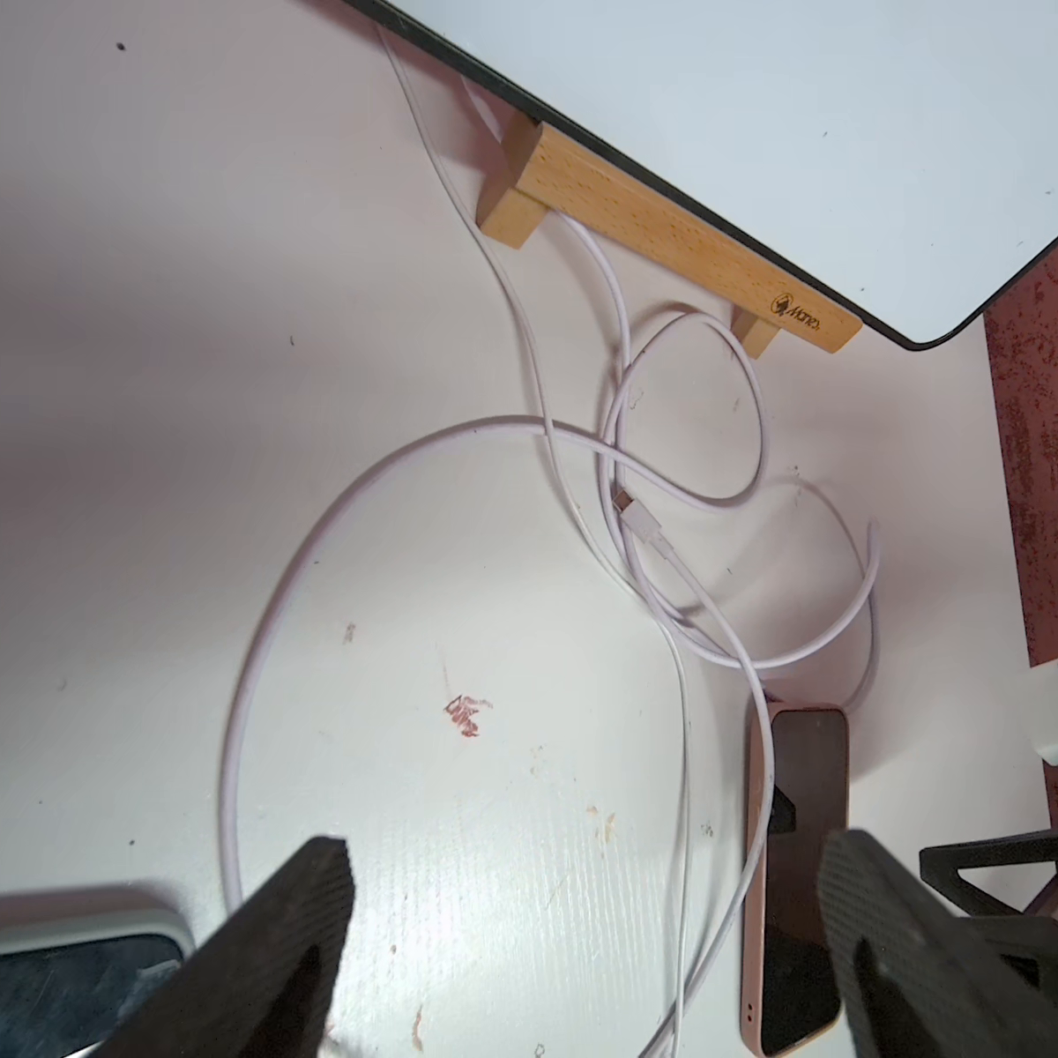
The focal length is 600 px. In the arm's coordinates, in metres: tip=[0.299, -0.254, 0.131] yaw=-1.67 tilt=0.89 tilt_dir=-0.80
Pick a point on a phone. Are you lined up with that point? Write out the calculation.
Phone: pixel (790, 1001)
Going straight down, the gripper lands at: (355, 748)
Offset right in the picture ≈ 0.210 m
Offset up in the picture ≈ -0.133 m
Picture right, in the arm's axes = (cos(yaw), sin(yaw)) = (cos(-1.67), sin(-1.67)) = (-0.099, -0.995)
Picture up, in the arm's axes = (-sin(yaw), cos(yaw)) = (0.995, -0.099)
Move = offset right × picture right + offset up × picture up = 0.210 × (-0.099, -0.995) + (-0.133) × (0.995, -0.099) = (-0.153, -0.196) m
New position = tip + move = (0.299, -0.254) + (-0.153, -0.196) = (0.146, -0.450) m
Distance to move = √((-0.153)² + (-0.196)²) = 0.249 m
Lined up (within 0.02 m)? 0.249 ≥ 0.02, so no
